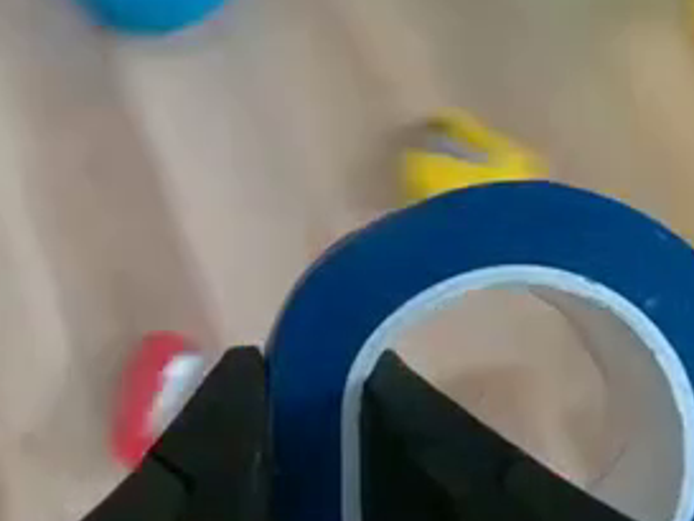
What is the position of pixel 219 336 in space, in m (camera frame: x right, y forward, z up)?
(-0.040, 0.255, -0.024)

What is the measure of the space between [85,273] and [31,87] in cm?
6.6

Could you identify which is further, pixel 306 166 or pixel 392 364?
pixel 306 166

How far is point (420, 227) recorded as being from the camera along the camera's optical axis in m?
0.10

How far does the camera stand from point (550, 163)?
273 mm

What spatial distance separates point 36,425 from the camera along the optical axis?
0.24 m

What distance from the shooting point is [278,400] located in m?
0.10

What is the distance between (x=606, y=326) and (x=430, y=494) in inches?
1.86

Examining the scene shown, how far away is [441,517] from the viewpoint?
71 mm

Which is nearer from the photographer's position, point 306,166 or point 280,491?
point 280,491

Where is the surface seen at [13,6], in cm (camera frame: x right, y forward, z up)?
(-11.4, 26.6, 8.7)

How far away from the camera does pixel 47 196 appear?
0.843 feet

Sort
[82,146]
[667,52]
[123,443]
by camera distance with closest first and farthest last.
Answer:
1. [123,443]
2. [82,146]
3. [667,52]

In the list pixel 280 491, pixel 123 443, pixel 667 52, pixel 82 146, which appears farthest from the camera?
pixel 667 52

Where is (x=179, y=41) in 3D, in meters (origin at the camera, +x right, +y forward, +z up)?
(-0.057, 0.269, 0.073)

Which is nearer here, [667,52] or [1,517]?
[1,517]

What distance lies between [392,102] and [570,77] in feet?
0.19

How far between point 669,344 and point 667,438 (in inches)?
0.48

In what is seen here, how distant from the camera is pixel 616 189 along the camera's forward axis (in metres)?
0.27

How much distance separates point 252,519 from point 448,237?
0.159ft

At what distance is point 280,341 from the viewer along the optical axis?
0.325 feet

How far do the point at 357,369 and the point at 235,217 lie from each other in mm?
169

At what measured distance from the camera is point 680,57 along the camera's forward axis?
0.28 metres
